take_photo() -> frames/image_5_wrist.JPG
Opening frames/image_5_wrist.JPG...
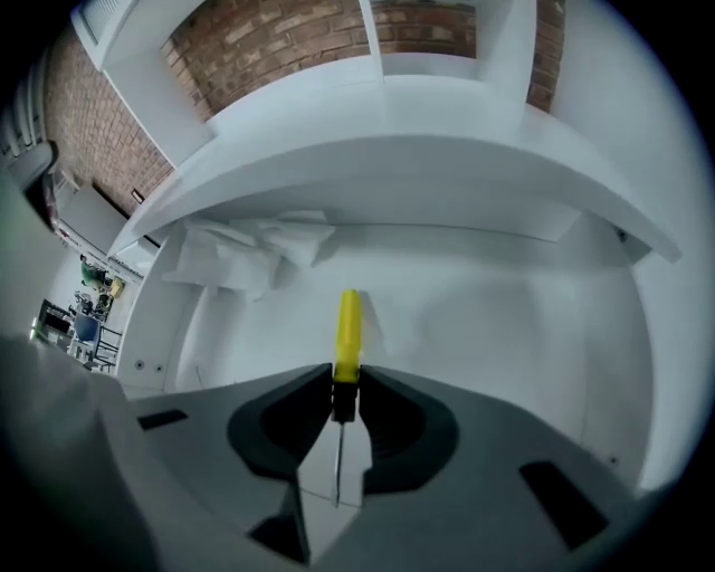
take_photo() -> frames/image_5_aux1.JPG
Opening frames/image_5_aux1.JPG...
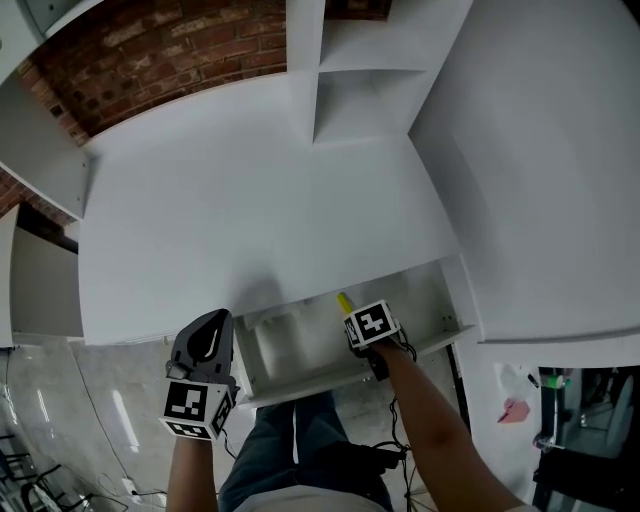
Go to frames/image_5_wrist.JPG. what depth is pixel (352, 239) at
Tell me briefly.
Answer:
It's roughly 194 millimeters from the lens.
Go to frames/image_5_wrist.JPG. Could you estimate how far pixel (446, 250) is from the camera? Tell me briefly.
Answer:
Depth: 166 millimeters.
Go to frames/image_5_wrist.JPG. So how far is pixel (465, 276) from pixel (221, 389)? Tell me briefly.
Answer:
Close to 207 millimeters.
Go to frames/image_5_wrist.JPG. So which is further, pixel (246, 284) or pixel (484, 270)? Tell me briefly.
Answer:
That's pixel (246, 284).
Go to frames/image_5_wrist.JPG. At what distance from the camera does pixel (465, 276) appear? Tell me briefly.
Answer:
Maybe 154 millimeters.
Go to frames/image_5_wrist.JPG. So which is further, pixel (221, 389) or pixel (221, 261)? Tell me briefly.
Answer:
The more distant is pixel (221, 261).
